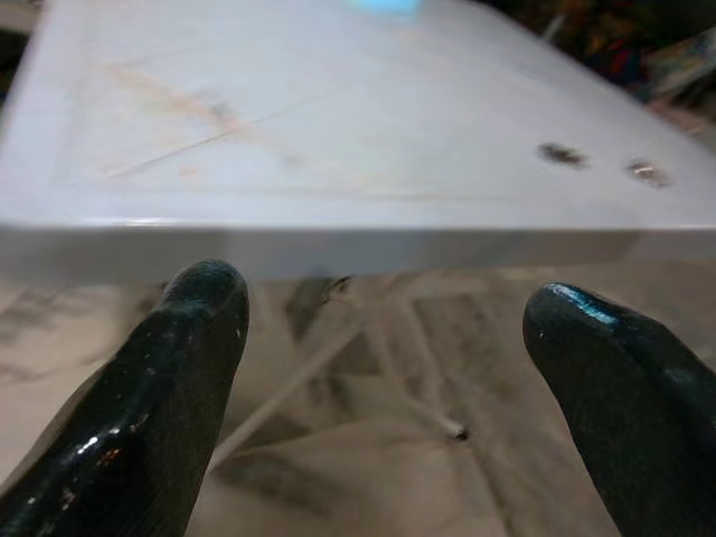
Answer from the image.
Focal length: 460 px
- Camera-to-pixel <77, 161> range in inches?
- 9.2 inches
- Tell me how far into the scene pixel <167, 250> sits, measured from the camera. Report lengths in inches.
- 8.9 inches
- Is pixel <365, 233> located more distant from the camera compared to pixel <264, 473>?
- no
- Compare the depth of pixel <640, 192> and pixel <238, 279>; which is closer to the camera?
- pixel <238, 279>
